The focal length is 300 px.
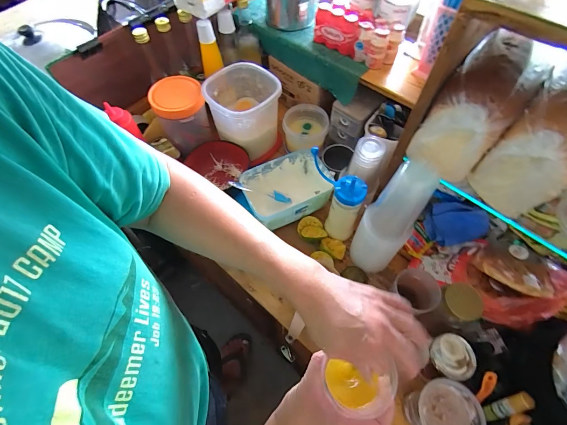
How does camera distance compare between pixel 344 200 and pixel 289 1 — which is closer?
pixel 344 200

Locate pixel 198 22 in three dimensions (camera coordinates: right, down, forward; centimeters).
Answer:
(-19.6, -44.0, 70.1)

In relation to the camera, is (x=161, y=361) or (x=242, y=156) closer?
(x=161, y=361)

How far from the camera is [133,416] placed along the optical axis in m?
0.278

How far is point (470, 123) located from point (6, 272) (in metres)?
0.481

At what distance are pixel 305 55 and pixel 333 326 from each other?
667 millimetres

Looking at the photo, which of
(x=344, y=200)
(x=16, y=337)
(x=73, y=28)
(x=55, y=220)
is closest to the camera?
(x=16, y=337)

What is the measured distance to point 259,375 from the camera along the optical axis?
1.340m

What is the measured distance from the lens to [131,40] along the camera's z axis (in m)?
0.691

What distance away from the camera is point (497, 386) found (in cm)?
50.2

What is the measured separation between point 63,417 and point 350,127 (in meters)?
0.735

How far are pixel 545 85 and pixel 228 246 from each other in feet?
1.444

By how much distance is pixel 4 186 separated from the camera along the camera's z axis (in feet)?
0.631

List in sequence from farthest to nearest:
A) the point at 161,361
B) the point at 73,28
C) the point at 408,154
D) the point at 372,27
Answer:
the point at 73,28 → the point at 372,27 → the point at 408,154 → the point at 161,361

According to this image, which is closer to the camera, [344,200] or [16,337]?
[16,337]

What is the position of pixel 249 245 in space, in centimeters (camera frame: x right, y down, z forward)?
(-3.9, 3.8, 35.0)

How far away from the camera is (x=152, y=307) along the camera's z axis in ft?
1.032

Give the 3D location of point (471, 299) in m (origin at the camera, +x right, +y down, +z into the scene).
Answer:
(0.314, 0.146, 0.507)

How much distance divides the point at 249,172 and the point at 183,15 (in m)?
0.410

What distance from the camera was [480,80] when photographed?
0.387 metres

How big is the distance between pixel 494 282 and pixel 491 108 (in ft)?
1.228

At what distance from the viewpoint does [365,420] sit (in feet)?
1.108

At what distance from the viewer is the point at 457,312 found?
1.669ft
